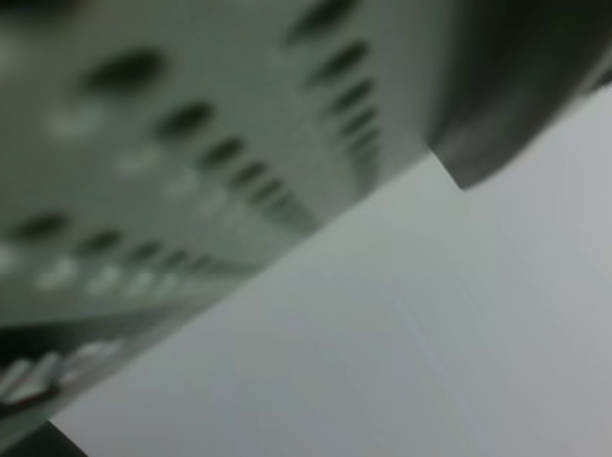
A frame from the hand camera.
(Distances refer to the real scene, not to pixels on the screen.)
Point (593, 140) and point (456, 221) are 6.7 cm apart.
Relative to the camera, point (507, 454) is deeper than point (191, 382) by 7.5 cm.
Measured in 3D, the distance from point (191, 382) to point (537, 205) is 16.9 cm.
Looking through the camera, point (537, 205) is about 44.1 cm away.
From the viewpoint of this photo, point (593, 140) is 43.1 cm away.
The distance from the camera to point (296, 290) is 42.1 cm.
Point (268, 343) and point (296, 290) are 2.7 cm apart.
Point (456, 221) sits 43.3 cm from the camera.
